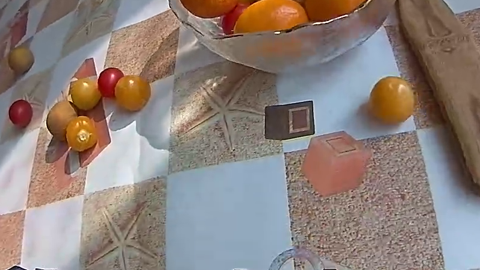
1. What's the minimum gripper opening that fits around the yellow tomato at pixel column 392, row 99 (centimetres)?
approximately 2.2 cm
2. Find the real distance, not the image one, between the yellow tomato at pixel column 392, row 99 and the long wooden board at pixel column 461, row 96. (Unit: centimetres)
approximately 3.3 cm
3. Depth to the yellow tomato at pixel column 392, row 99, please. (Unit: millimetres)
approximately 153 mm
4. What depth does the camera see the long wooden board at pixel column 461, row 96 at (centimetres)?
approximately 15.0 cm
